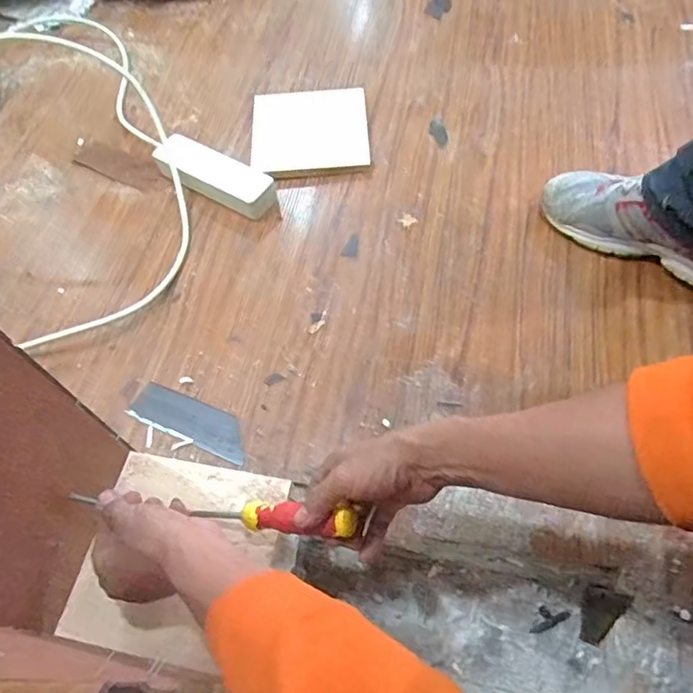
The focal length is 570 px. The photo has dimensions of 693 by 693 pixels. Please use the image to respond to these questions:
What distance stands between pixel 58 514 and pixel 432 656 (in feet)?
1.263

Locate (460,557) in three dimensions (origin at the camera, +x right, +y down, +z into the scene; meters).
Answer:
(0.120, 0.222, 0.601)

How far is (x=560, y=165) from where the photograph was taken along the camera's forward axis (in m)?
0.825

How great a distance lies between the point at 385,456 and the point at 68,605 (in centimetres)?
33.3

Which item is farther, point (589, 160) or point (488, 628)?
point (589, 160)

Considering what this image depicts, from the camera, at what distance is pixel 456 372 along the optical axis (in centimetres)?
68.1

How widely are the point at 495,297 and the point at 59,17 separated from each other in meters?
1.022

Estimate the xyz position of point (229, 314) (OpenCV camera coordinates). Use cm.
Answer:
(-15.3, -4.1, 74.7)

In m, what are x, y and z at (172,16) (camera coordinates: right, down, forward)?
(-0.339, -0.643, 1.111)

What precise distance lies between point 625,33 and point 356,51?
45.8 cm

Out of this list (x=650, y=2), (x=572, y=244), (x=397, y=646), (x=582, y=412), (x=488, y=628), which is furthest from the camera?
(x=650, y=2)

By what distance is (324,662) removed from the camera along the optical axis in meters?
0.304

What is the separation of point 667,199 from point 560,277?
0.155 meters

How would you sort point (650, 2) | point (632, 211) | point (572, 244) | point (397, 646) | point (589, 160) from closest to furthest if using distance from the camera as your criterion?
point (397, 646) → point (632, 211) → point (572, 244) → point (589, 160) → point (650, 2)

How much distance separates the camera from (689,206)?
1.974 feet

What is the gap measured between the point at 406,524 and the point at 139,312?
43.9cm

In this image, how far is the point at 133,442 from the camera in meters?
0.659

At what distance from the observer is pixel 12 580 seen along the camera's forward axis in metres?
0.464

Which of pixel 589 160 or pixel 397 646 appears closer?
pixel 397 646

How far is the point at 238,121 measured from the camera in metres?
0.934

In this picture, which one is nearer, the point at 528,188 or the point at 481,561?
the point at 481,561

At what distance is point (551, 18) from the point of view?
1.014m

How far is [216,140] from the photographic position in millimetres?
917
